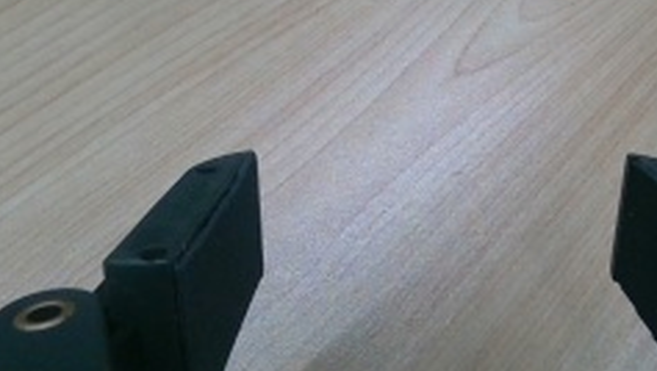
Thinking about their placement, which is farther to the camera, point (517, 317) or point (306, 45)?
point (306, 45)

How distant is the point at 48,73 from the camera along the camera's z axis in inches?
6.80

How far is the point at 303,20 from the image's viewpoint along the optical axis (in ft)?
0.587

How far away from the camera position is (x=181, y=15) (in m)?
0.183

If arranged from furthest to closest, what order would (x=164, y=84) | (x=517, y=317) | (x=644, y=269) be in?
(x=164, y=84), (x=517, y=317), (x=644, y=269)

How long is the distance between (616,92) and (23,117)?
0.519 feet

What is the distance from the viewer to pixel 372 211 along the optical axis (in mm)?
142

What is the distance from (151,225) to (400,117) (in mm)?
93

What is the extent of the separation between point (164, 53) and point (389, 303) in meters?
0.098

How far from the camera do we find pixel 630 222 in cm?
9.1

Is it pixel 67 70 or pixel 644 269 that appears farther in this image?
pixel 67 70

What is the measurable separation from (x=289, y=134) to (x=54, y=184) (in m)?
0.058

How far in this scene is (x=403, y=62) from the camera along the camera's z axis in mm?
167

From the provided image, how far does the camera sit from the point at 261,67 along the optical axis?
170 mm

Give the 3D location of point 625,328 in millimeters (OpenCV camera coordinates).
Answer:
(62, 30, 122)

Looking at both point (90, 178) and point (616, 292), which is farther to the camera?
point (90, 178)

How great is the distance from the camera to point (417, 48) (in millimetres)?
170

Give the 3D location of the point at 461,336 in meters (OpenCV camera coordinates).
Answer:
(0.028, 0.031, 0.124)

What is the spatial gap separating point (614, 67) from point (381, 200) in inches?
3.11

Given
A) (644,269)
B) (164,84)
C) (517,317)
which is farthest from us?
(164,84)

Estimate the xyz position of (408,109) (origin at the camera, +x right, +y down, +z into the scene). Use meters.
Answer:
(0.022, -0.020, 0.158)

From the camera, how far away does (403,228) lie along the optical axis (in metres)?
0.139

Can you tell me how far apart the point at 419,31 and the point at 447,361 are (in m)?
0.096
